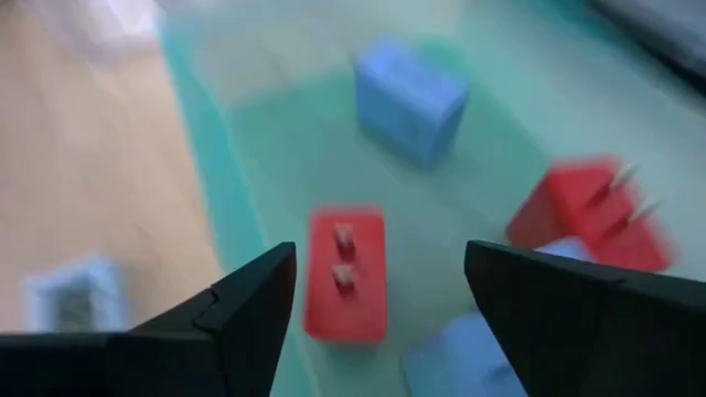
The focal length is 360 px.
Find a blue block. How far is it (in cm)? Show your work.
Location: (410, 99)
Edge pixels: (354, 73), (456, 130)
Span in pixels = sqrt((456 - 354)^2 + (130 - 73)^2) = 117 px
True span: about 6.2 cm
Distance = focal length * true span / span in pixels = 360 * 6.2 / 117 = 19.1 cm
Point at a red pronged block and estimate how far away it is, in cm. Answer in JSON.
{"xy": [591, 215], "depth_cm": 13.0}
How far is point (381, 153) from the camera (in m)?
0.22
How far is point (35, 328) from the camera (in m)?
0.16
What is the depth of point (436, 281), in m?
0.18
